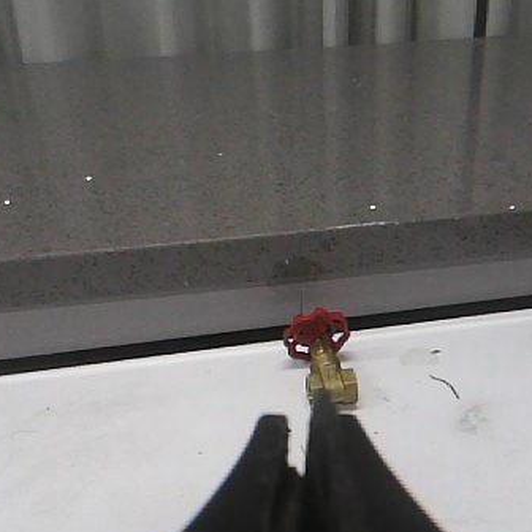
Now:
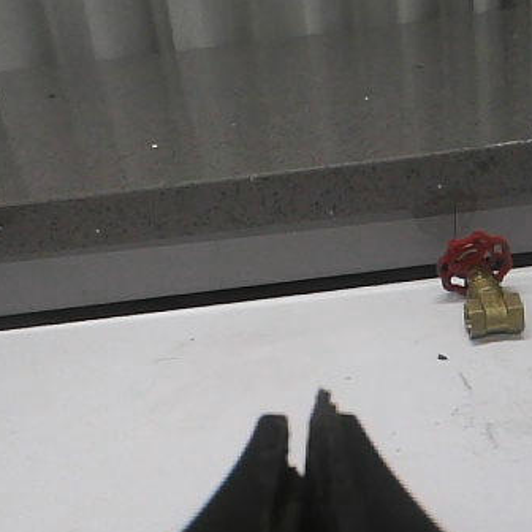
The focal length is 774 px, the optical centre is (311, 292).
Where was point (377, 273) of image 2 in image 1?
[229, 335]
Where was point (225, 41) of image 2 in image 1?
[77, 57]
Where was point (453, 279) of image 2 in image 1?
[297, 347]
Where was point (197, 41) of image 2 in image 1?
[46, 52]
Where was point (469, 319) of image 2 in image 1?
[310, 391]
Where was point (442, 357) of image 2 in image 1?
hidden
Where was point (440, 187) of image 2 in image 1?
[287, 262]
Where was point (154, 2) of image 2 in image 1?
[0, 12]
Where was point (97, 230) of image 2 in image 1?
out of view
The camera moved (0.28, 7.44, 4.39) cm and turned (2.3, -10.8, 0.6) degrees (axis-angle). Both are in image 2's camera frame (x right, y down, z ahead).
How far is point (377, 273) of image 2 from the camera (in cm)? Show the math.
Match in image 1: (229, 335)
Lens distortion: small
Corrected for the turn = (229, 335) rotated by (-2.3, 10.8, -0.6) degrees = (376, 366)
Disparity in y = 366 − 273 = 93 px
Pixels from centre = 366 − 292 = 74 px
Depth = (focal length × move down − pixels from centre × move ahead) / disparity = (774 × 7.44 − 74 × 4.39) / 93 = (5758.56 − 324.86) / 93 = 5433.7 / 93 = 58.4 cm
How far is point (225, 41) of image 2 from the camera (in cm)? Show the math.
Match in image 1: (77, 57)
Lens distortion: small
Corrected for the turn = (77, 57) rotated by (-2.3, 10.8, -0.6) degrees = (229, 100)
Disparity in y = 100 − 41 = 59 px
Pixels from centre = 100 − 292 = -192 px
Depth = (focal length × move down − pixels from centre × move ahead) / disparity = (774 × 7.44 − (-192) × 4.39) / 59 = (5758.56 − (-842.88)) / 59 = 6601.44 / 59 = 111.9 cm
